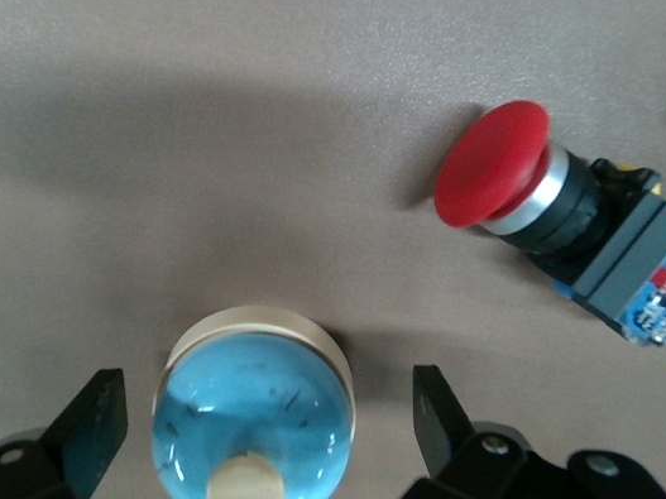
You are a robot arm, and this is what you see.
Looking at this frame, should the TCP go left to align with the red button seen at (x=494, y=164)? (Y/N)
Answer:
N.
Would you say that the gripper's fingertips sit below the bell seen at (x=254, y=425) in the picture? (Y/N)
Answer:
N.
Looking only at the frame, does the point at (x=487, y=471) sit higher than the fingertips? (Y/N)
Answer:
N.
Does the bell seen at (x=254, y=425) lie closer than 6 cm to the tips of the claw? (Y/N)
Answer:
Y.
